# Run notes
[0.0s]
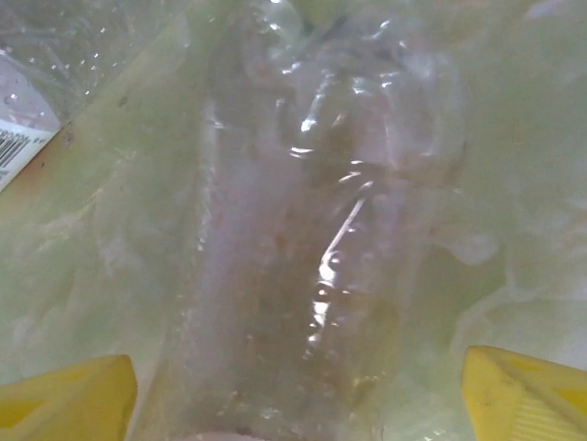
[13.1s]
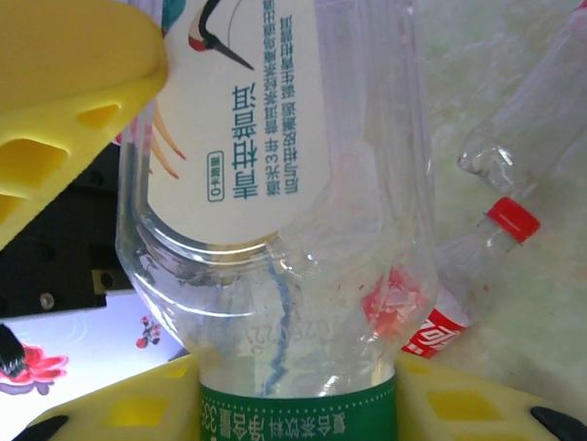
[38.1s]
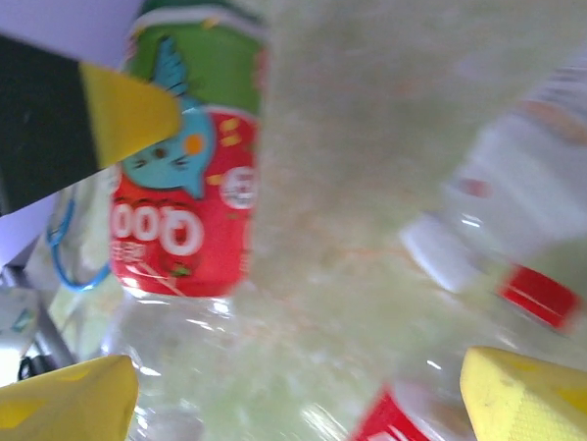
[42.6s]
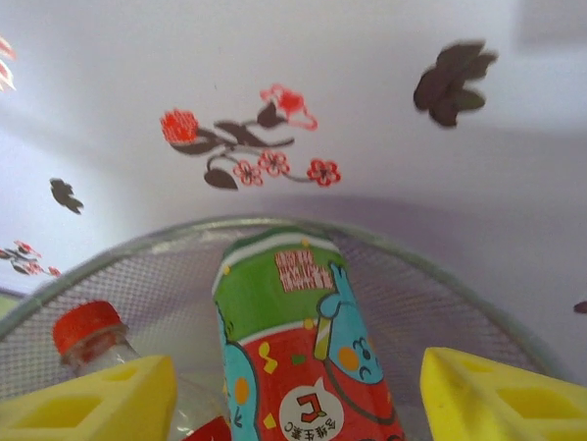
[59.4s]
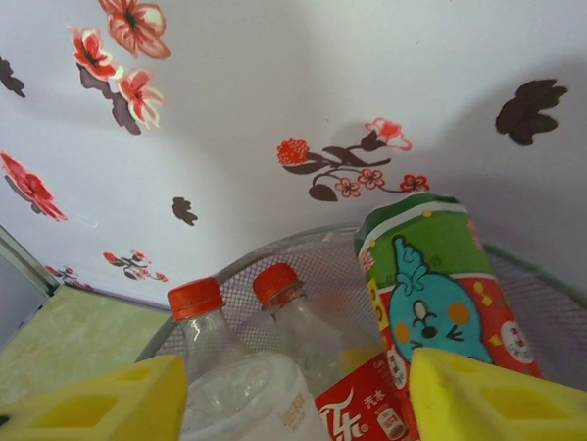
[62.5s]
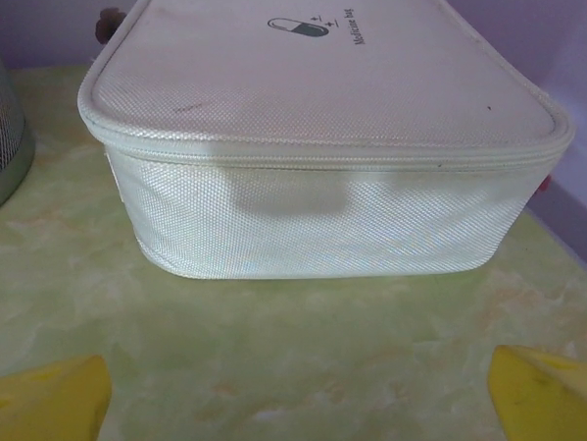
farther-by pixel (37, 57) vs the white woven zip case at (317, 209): 0.210 m
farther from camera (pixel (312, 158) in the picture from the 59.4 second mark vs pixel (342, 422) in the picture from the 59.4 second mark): pixel (312, 158) in the picture from the 59.4 second mark
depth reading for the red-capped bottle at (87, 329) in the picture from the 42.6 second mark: 0.179 m
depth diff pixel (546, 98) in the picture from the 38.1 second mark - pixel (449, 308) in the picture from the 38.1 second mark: -0.059 m
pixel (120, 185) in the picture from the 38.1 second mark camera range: 0.153 m
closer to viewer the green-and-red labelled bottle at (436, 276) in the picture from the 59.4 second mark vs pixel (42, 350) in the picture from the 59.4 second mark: the green-and-red labelled bottle at (436, 276) in the picture from the 59.4 second mark
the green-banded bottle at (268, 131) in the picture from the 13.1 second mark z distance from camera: 0.075 m
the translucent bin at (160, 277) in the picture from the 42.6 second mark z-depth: 0.207 m
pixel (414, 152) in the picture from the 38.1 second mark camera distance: 0.255 m
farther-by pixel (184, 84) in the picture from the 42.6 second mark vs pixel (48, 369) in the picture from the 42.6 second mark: 0.036 m
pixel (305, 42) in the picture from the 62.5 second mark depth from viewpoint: 0.219 m
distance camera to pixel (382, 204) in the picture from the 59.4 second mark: 0.310 m
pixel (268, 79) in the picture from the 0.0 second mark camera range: 0.128 m
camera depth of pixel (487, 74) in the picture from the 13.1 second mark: 0.354 m
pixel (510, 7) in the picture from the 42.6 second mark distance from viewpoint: 0.151 m
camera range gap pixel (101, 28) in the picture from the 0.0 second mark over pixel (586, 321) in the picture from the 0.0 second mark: 0.027 m
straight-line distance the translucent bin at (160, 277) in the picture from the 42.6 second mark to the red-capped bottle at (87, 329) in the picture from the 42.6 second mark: 0.043 m
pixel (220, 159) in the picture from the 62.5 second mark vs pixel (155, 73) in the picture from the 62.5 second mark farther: pixel (155, 73) in the picture from the 62.5 second mark
